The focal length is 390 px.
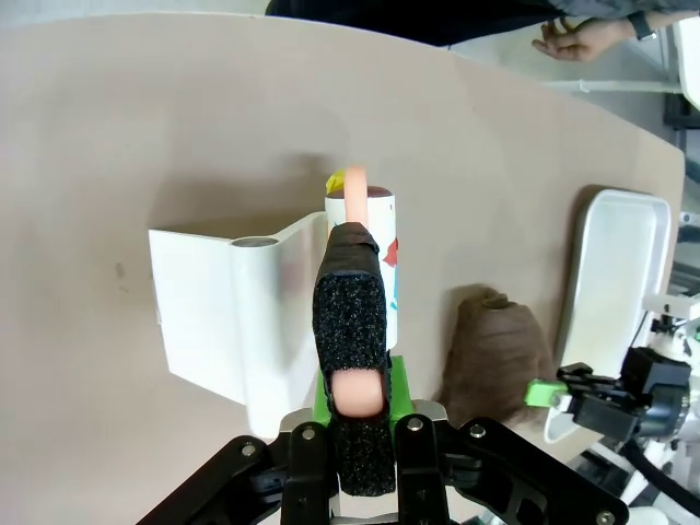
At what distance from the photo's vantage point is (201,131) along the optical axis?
22.7 centimetres

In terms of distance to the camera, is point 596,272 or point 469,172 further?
point 596,272

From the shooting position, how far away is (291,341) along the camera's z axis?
0.205 m

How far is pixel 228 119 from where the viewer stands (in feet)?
0.762

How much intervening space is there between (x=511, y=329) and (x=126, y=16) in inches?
15.45

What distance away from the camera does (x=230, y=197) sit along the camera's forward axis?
0.248 m

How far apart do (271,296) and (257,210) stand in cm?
9.8

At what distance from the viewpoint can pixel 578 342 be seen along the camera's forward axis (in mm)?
509

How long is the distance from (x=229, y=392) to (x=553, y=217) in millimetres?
375

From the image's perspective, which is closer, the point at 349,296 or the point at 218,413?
the point at 349,296

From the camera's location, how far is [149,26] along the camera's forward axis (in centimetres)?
18.9

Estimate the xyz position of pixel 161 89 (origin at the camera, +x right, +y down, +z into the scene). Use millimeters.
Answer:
(-123, -122, 206)

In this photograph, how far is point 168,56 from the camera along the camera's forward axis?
0.201 metres

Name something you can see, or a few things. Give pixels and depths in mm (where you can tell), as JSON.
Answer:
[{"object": "roller", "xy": [383, 244]}, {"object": "white angled stand", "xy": [213, 317], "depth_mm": 215}]

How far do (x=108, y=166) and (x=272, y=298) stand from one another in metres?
0.142

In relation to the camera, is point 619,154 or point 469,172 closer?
point 469,172

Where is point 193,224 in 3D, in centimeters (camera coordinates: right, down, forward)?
(-10.8, -3.8, 24.2)

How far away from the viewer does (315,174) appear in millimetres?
270
